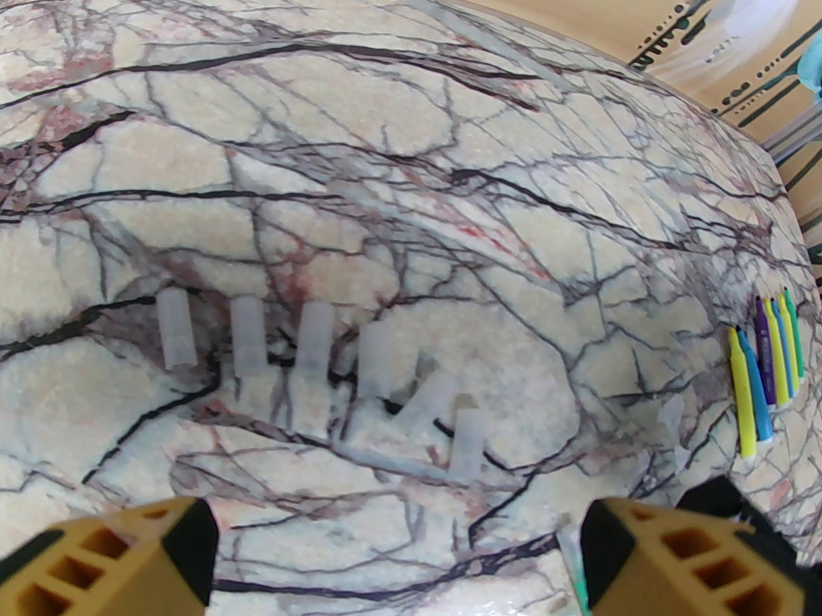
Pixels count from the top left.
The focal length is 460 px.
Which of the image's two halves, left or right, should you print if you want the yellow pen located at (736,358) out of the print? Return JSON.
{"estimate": "left"}
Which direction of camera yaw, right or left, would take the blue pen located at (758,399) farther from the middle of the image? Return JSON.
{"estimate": "left"}
